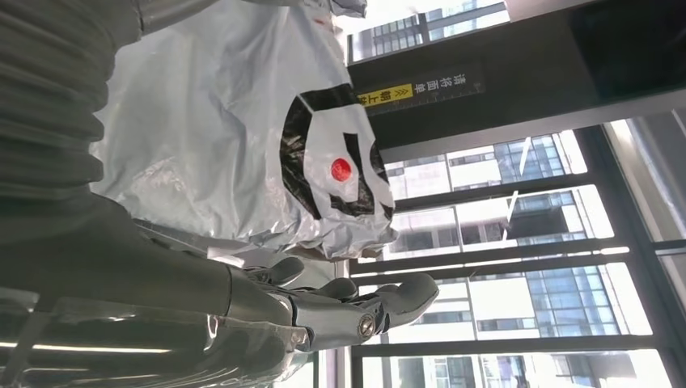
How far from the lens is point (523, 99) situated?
398 millimetres

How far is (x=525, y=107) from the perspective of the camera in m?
0.40

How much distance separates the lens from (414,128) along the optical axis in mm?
437

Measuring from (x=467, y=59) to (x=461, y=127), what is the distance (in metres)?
0.09

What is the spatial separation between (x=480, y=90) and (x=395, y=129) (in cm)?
10.8

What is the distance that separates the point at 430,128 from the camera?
16.90 inches

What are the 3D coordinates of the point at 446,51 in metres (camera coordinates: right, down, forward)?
(0.133, -0.180, 0.455)

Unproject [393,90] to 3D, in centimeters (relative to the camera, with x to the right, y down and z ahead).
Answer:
(6.7, -13.2, 46.5)

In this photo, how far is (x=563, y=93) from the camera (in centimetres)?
38.3

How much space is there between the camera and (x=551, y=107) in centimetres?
38.3

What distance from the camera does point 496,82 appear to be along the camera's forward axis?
0.42 m

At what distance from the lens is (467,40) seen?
450 millimetres

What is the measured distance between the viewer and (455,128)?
16.44 inches

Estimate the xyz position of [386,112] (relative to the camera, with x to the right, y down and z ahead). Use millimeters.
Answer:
(57, -102, 458)
